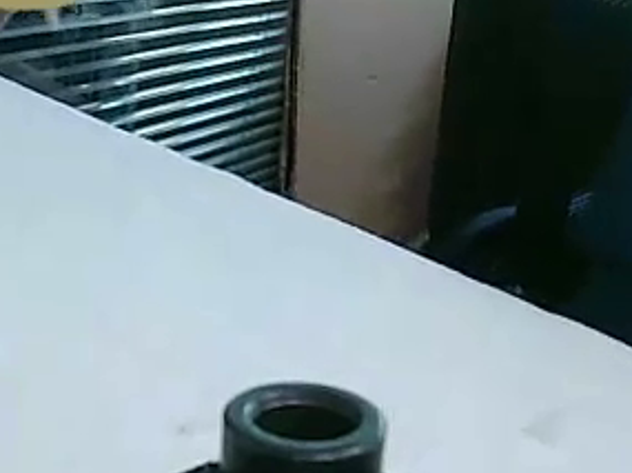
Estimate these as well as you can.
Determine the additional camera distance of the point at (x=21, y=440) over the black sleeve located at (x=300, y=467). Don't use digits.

Two hundred twenty-four millimetres

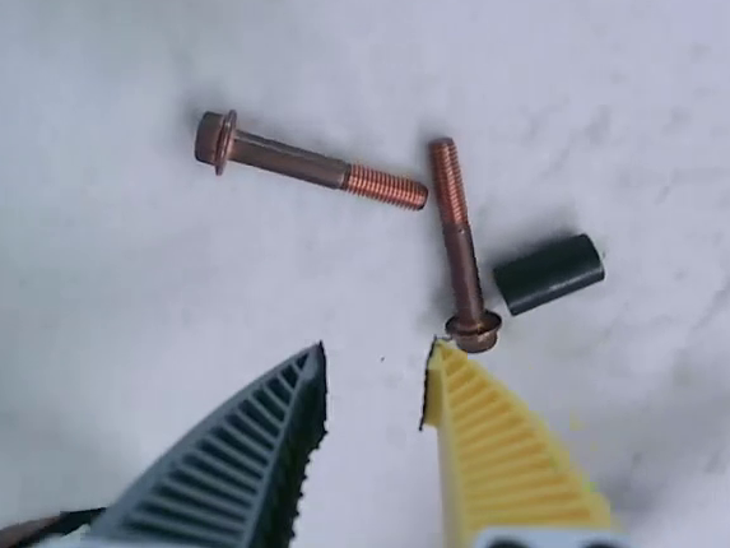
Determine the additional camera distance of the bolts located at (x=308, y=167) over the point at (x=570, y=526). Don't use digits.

One hundred seven millimetres

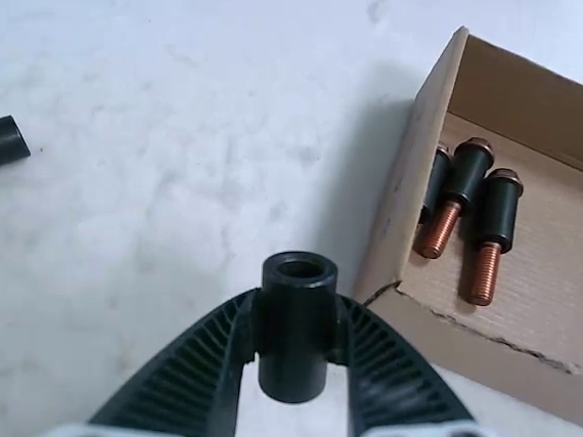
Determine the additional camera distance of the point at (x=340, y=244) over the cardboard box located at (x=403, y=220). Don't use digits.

Forty-one millimetres

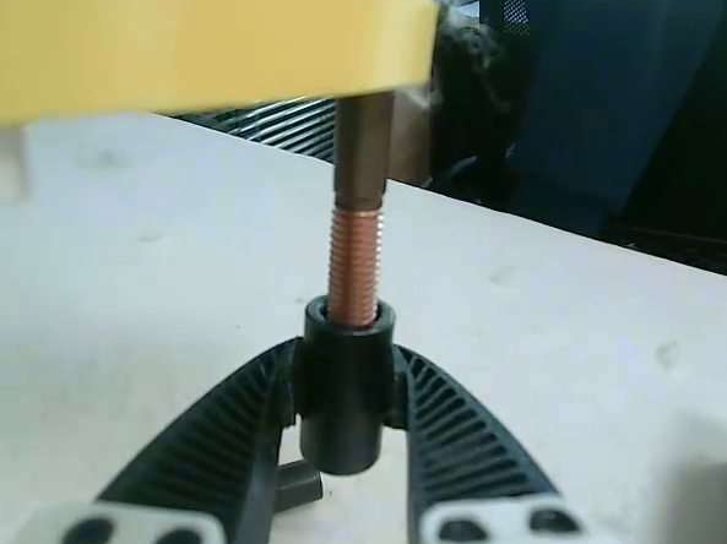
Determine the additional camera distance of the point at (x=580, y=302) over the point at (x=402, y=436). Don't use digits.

Ninety-eight millimetres

